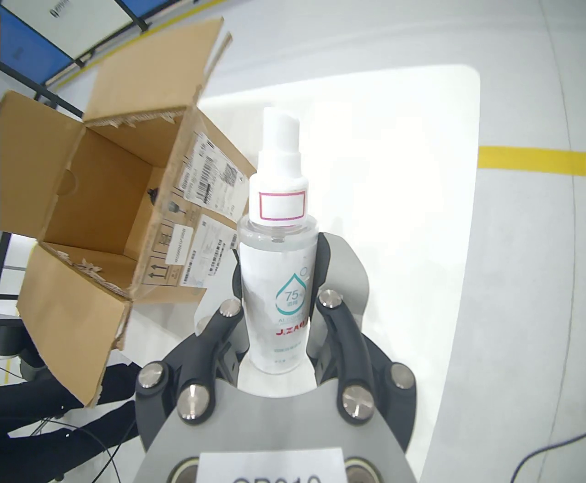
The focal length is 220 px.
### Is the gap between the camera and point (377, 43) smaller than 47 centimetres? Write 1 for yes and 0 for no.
0

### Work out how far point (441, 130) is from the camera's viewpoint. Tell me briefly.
I'd say 29.2 centimetres.

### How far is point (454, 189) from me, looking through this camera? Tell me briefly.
Around 27.2 centimetres.

